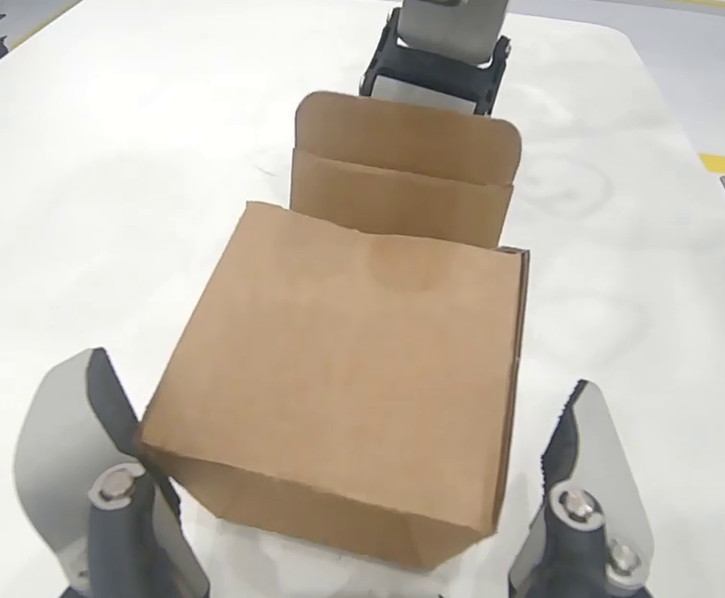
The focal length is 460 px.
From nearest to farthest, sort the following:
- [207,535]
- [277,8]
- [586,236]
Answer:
1. [207,535]
2. [586,236]
3. [277,8]

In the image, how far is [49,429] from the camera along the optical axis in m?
0.08

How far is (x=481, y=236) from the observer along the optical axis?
14.7 centimetres

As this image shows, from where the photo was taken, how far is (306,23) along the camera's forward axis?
1.598ft

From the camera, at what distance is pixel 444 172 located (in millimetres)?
142

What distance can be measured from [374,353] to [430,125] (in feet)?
0.23

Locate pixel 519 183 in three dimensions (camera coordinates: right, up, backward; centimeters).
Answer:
(10.3, 7.4, -31.3)

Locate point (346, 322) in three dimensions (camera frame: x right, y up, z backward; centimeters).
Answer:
(-0.4, -0.6, -12.2)

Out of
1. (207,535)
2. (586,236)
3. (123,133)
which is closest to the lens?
(207,535)

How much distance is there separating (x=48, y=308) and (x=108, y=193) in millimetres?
96

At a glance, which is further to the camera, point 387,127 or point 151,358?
point 151,358

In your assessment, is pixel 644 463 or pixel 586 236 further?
pixel 586 236

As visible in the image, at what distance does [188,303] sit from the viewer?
0.23 metres

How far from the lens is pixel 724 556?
0.15 meters

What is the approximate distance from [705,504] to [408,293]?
15.1 centimetres

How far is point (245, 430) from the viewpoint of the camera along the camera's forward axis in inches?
3.98

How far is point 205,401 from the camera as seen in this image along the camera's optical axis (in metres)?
0.10

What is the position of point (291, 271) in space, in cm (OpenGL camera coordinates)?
(-2.0, 0.8, -13.1)

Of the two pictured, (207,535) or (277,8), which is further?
(277,8)

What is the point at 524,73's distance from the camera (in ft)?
1.41

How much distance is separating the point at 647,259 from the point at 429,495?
0.24 meters

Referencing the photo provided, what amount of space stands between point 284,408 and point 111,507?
0.04m

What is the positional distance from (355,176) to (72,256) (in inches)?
7.55
